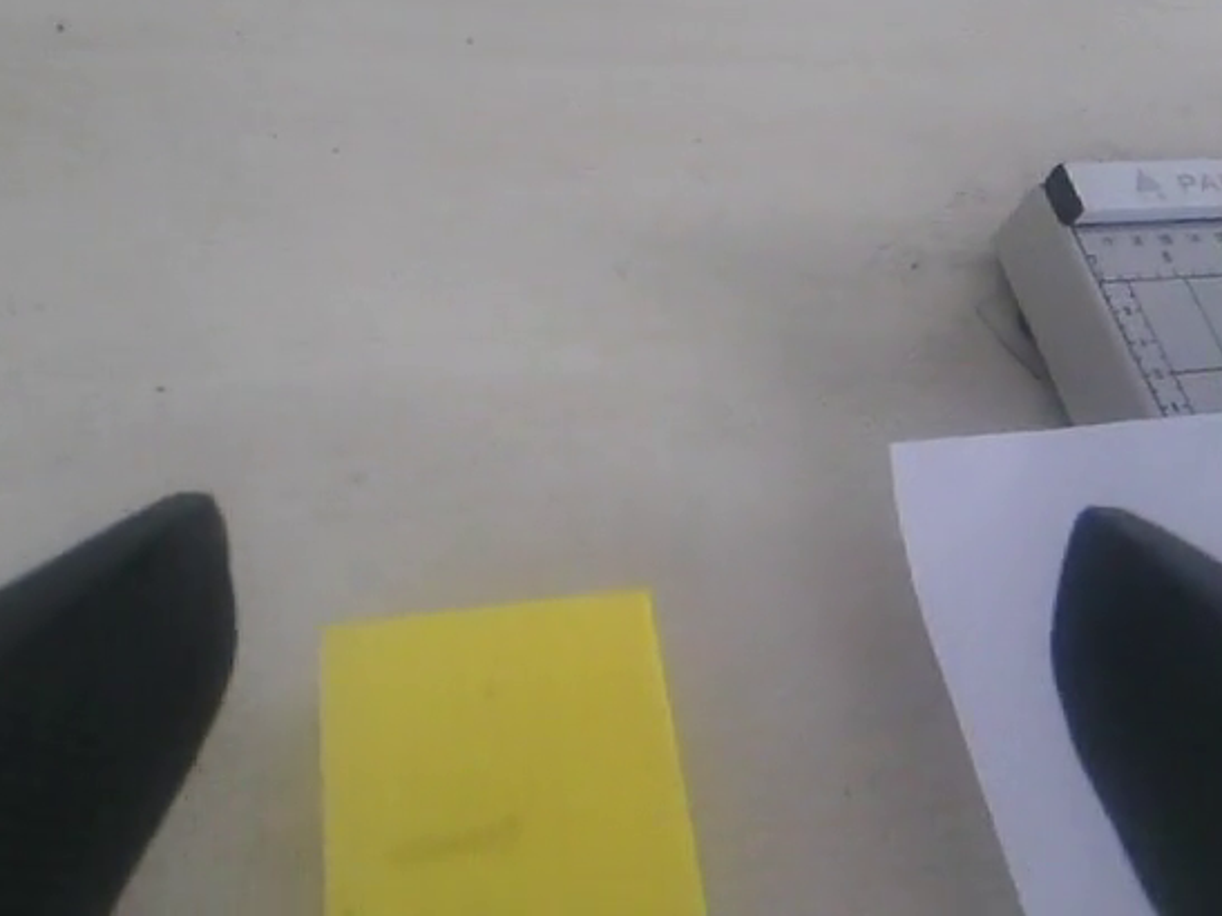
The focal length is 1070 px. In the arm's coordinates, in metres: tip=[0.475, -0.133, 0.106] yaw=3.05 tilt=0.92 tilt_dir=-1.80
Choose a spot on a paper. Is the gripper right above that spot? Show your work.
Paper: at (503, 765)
Spot straight below the gripper: (547, 734)
Offset right in the image ≈ -0.007 m
Offset up in the image ≈ -0.006 m
Image right, in the arm's axes = (cos(yaw), sin(yaw)) = (cos(3.05), sin(3.05)) = (-0.996, 0.091)
Image up, in the arm's axes = (-sin(yaw), cos(yaw)) = (-0.091, -0.996)
Move = offset right × image right + offset up × image up = -0.007 × (-0.996, 0.091) + (-0.006) × (-0.091, -0.996) = (0.008, 0.005) m
Goal = tip + move = (0.475, -0.133) + (0.008, 0.005) = (0.483, -0.128) m
Length of the move = √(0.008² + 0.005²) = 0.009 m
Lined up (within 0.02 m)? 0.009 < 0.02, so yes
